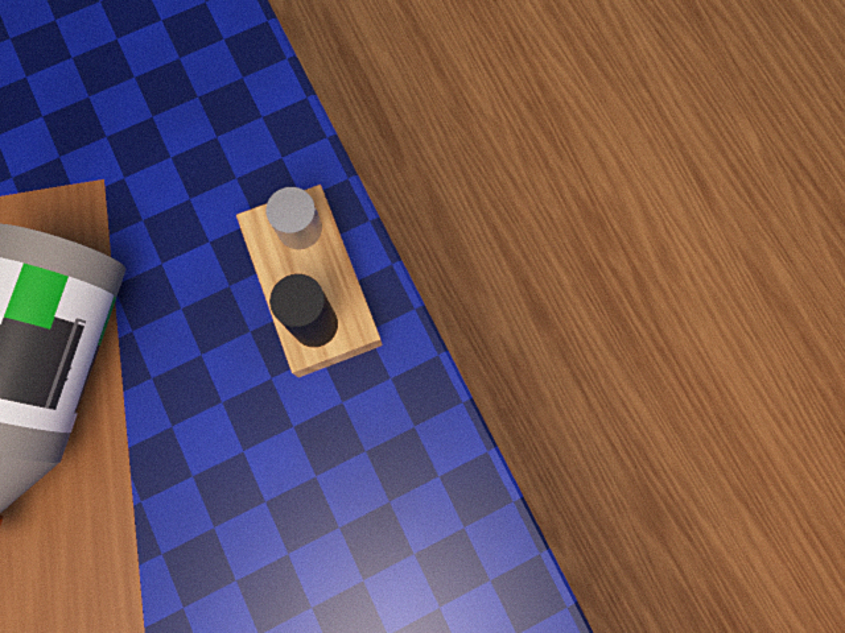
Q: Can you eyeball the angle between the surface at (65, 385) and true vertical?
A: approximately 16°
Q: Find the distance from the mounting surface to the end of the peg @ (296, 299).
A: approximately 5 cm
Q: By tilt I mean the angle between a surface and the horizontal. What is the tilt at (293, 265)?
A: approximately 0°
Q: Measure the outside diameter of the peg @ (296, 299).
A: approximately 2 cm
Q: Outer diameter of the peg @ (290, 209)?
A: approximately 2 cm
